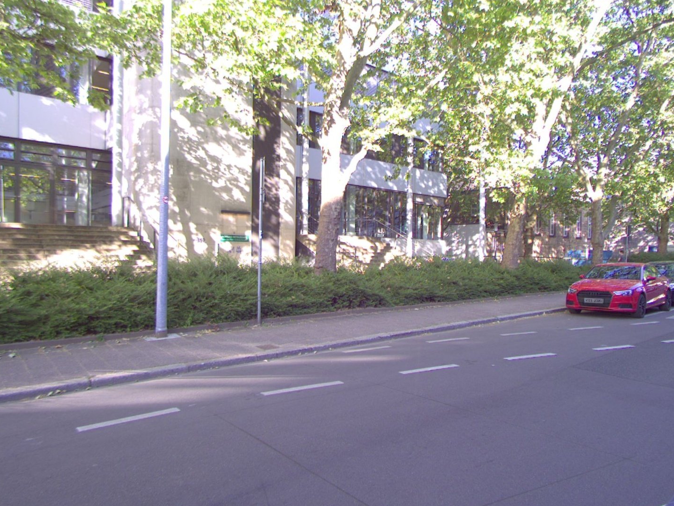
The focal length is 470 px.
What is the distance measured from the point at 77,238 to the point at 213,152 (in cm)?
566

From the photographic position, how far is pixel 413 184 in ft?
106

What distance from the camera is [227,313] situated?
29.6 ft

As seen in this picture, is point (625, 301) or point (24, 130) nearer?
point (625, 301)

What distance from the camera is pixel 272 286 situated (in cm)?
1028

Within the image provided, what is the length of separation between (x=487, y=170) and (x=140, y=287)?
13622mm

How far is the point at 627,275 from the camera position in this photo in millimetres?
13095

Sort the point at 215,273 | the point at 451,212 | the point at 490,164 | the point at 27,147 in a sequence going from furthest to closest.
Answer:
the point at 451,212 → the point at 27,147 → the point at 490,164 → the point at 215,273

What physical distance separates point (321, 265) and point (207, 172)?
7912 mm

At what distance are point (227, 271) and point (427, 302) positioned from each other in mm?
5614

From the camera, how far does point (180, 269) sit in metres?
9.94

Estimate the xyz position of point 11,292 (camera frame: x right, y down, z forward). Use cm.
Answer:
(-509, 59, 715)

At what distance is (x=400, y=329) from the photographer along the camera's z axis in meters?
9.40

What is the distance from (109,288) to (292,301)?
3.60 metres

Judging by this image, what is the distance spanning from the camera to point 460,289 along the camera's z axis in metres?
14.1

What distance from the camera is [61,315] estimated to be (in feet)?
23.5

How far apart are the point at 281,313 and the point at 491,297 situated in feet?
26.5

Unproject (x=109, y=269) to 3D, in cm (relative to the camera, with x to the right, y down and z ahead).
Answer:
(-451, 32, 912)

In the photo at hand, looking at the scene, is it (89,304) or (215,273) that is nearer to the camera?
(89,304)

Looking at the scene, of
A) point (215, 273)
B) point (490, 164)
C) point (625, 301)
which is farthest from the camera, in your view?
point (490, 164)

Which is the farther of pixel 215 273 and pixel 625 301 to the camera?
pixel 625 301

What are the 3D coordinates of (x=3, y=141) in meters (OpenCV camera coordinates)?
(-15.03, -4.82, 20.58)

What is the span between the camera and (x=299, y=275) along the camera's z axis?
1157cm
